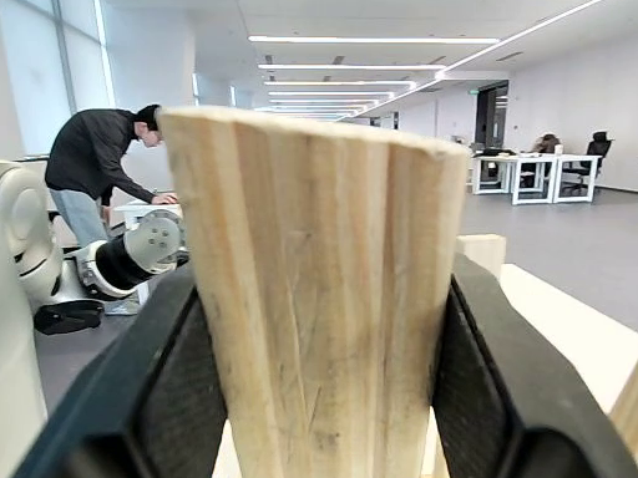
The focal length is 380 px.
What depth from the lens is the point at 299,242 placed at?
63mm

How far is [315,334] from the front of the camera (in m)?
0.070

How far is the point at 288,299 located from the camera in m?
0.067

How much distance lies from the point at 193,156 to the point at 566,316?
30.43 inches

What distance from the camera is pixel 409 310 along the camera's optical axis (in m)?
0.069

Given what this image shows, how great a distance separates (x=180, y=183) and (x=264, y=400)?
0.046m

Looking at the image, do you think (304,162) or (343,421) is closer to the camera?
(304,162)

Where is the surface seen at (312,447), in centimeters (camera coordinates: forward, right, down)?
(8.3, -0.1, 4.5)

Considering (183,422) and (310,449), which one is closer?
(183,422)

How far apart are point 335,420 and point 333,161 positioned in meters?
0.054

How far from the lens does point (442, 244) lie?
6.5cm

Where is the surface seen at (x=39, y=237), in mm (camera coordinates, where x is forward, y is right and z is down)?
(320, -235, -2)

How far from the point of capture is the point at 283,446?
0.083 m

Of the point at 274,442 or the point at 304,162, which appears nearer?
the point at 304,162

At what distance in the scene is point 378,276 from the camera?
6.6cm

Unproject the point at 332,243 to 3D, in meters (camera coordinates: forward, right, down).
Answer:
(0.063, 0.002, 0.001)

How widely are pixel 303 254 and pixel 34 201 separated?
0.328 m

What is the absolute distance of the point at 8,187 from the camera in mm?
276

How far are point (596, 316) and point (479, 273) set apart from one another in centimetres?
75.5

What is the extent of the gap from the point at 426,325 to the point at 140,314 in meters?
0.052

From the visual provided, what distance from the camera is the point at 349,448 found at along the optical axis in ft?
0.271
